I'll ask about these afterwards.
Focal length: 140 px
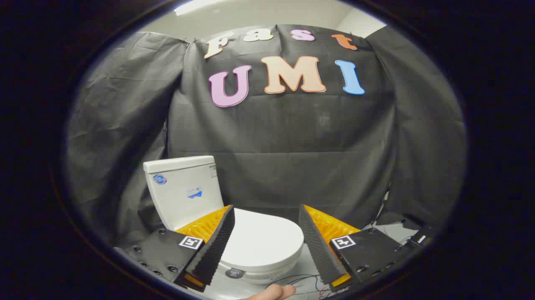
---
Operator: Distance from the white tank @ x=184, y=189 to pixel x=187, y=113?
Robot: about 61.5 cm
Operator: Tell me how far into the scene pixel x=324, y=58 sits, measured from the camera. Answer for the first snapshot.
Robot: about 59.8 cm
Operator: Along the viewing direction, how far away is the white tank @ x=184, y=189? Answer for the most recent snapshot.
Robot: about 47.1 cm
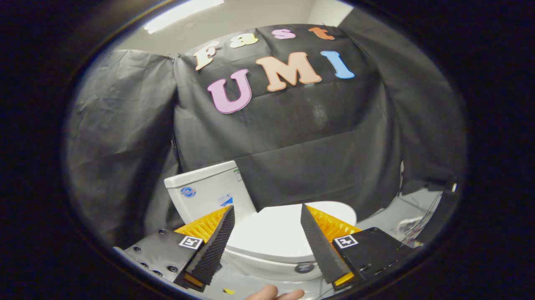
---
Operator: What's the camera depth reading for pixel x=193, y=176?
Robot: about 42.2 cm
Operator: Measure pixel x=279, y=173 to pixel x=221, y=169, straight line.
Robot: about 34.2 cm
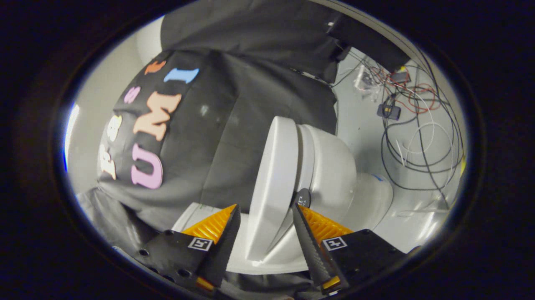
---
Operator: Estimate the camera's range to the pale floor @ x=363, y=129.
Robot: about 54.3 cm
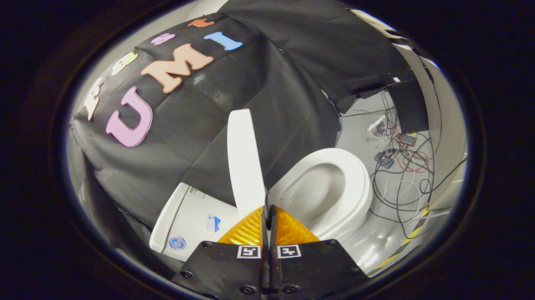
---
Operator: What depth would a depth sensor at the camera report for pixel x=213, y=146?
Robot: about 63.1 cm
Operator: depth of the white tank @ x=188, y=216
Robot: about 30.7 cm
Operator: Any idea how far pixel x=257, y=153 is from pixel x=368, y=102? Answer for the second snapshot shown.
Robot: about 82.2 cm
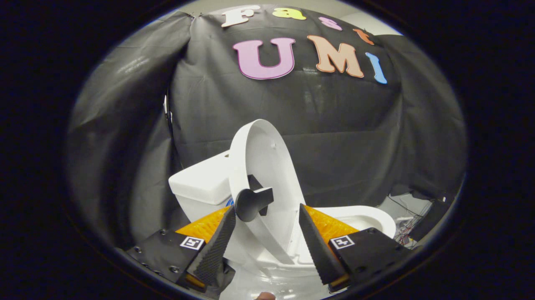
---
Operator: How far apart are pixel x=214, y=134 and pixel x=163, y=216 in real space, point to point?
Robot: about 46.4 cm
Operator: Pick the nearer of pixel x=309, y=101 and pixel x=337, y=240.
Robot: pixel x=337, y=240
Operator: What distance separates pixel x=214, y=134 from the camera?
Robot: about 58.3 cm
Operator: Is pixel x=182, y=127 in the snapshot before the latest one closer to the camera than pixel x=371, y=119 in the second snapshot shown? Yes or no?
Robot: yes
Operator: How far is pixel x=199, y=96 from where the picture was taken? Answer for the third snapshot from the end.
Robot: about 71.7 cm
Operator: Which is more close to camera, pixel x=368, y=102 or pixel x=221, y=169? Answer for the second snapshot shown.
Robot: pixel x=221, y=169
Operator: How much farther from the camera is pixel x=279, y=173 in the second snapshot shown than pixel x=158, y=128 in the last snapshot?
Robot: 31.0 cm
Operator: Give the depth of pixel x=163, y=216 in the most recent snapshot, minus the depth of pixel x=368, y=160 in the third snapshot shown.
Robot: -15.3 cm
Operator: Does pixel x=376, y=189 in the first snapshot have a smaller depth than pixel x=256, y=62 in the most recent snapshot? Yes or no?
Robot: no
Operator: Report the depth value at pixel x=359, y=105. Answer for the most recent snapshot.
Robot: about 59.8 cm
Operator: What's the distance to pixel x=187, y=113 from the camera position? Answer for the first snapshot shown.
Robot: about 77.3 cm
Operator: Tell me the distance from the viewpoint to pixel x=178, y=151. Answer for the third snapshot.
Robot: about 67.6 cm
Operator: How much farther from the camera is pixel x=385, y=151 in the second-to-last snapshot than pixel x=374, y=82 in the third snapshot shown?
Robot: 14.9 cm
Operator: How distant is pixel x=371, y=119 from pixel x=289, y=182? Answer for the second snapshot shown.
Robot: about 70.2 cm
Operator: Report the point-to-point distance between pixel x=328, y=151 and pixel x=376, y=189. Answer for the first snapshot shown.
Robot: about 46.8 cm
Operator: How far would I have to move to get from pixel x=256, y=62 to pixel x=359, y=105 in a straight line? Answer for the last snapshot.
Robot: about 59.4 cm
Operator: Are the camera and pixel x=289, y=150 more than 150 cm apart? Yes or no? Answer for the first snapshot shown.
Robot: no
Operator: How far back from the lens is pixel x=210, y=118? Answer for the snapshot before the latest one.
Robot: about 61.1 cm
